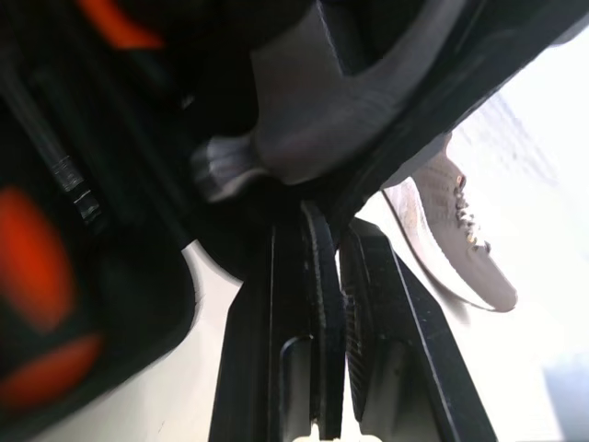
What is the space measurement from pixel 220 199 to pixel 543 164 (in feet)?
2.209

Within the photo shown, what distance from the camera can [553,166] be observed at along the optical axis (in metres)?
0.597

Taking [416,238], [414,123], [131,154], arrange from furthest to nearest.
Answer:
1. [416,238]
2. [131,154]
3. [414,123]

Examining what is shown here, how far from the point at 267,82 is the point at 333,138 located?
0.022m

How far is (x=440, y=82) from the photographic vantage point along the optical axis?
0.061 meters

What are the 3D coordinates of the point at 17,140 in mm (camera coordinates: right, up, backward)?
(-90, 25, -119)

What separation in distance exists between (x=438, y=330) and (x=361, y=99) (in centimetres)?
4.3

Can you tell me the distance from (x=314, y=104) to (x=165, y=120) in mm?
56

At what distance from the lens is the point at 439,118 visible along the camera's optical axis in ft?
0.205

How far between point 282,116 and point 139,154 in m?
0.054

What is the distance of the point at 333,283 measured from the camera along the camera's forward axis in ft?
0.209

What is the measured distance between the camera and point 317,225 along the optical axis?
7.2cm

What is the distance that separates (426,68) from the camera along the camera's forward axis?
6.3 cm

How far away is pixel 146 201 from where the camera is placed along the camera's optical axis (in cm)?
11.4

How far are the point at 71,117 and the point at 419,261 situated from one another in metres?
0.385

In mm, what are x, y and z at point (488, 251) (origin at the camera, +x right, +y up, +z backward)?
(237, -41, -432)

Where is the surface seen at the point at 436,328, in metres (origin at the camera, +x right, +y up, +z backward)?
(0.024, -0.018, -0.060)

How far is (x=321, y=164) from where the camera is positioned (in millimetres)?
77

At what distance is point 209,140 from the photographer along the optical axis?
10.1cm

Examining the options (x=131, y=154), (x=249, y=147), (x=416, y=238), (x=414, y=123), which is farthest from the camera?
(x=416, y=238)

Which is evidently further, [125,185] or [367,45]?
[125,185]

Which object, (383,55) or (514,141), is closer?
(383,55)

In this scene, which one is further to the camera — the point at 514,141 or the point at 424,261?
the point at 514,141
